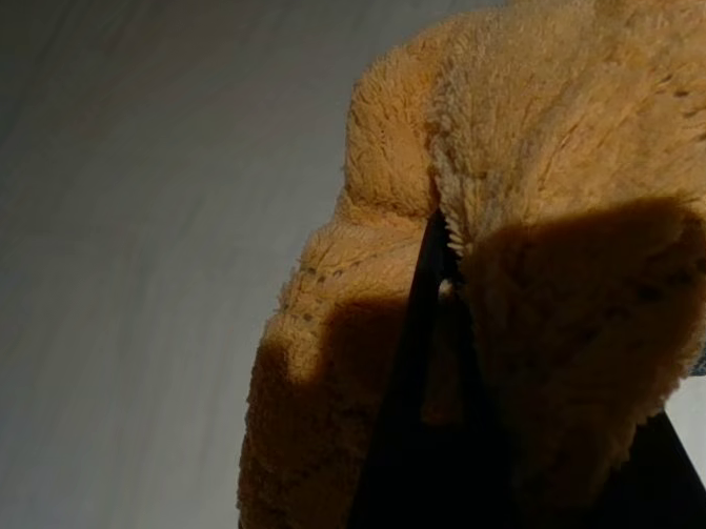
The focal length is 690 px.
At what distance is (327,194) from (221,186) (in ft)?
0.133

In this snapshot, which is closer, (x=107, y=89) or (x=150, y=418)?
(x=150, y=418)

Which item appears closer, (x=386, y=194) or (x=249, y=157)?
(x=386, y=194)

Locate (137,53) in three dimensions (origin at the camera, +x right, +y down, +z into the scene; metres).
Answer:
(-0.086, -0.086, 0.287)

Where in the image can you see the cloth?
[603,102]

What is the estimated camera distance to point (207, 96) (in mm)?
275

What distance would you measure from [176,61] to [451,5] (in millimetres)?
113

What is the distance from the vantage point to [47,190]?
0.274 meters

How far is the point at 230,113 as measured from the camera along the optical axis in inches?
10.68

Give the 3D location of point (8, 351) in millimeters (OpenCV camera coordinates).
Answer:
(-120, 31, 257)

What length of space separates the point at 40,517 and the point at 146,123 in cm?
14.5

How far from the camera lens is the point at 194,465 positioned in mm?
234

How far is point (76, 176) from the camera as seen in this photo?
274mm

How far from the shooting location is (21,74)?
0.293m

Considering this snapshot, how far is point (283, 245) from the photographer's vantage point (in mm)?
252

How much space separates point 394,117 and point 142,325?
0.162 metres

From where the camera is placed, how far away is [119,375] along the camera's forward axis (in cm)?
24.8

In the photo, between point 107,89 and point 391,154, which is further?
point 107,89
